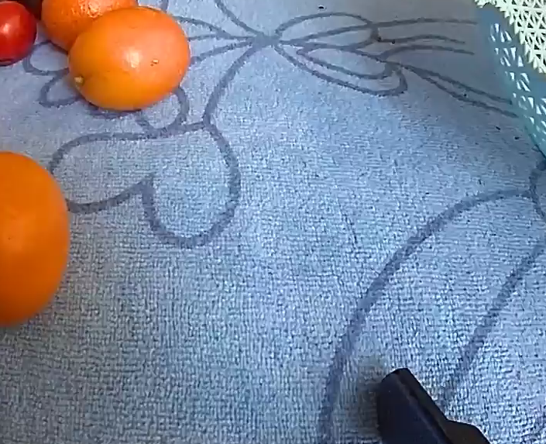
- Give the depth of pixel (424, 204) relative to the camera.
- 0.15 m
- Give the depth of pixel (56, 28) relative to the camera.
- 0.16 m
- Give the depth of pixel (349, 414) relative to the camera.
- 0.11 m
